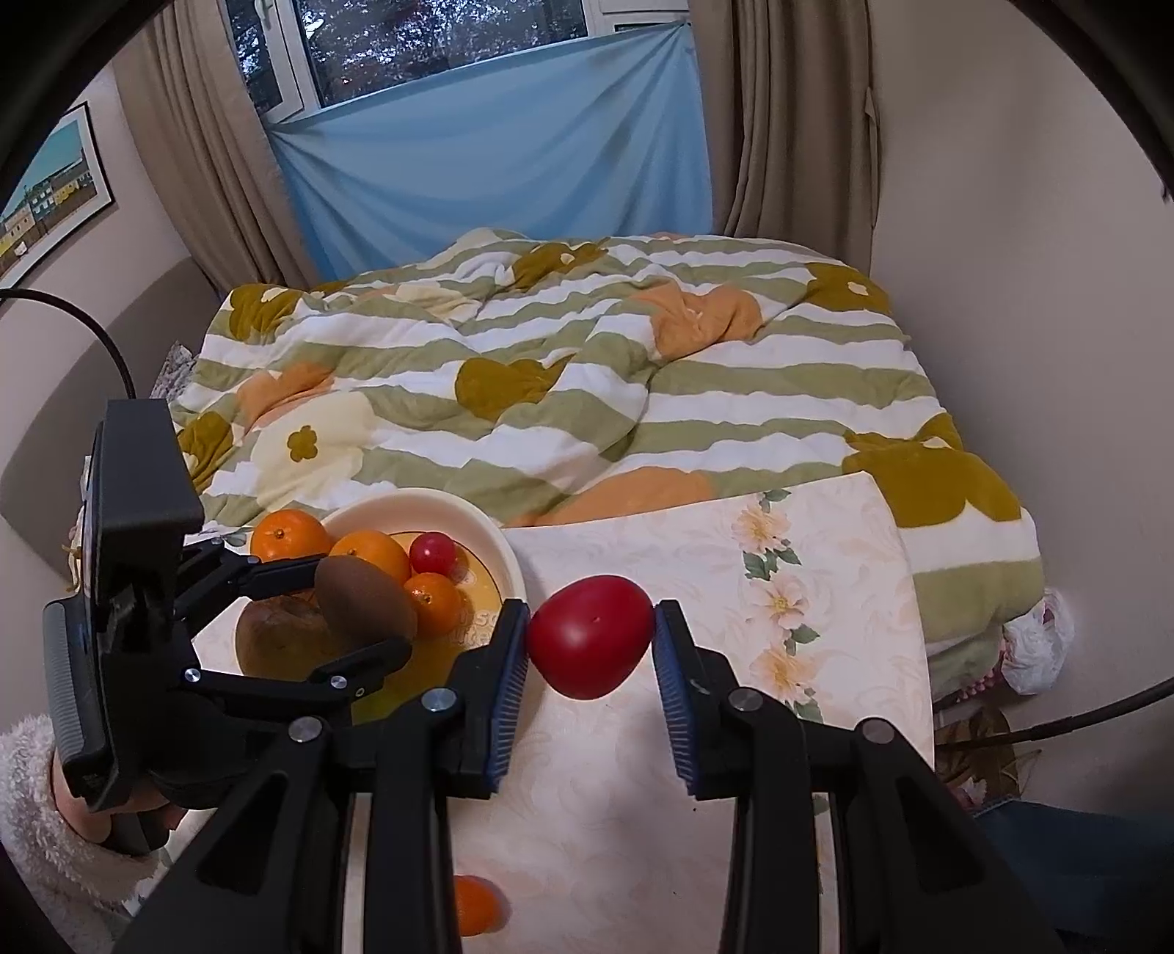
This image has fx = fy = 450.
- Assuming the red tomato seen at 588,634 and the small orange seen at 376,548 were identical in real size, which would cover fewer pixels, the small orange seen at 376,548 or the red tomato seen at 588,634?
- The small orange.
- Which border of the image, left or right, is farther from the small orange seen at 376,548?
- Right.
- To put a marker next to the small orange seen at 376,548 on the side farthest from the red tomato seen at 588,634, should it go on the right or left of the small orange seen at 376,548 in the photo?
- Left.
